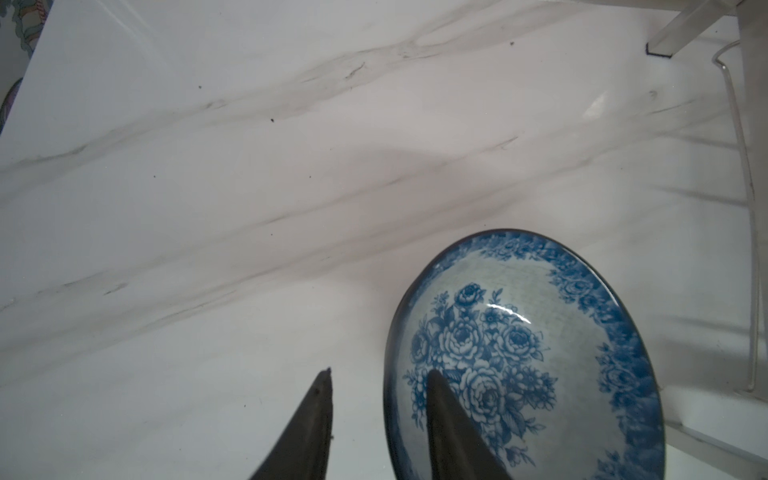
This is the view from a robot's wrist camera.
How far do the arm's fingertips sit from the blue-and-white floral bowl seen at column 510, row 317 in mm?
Answer:
85
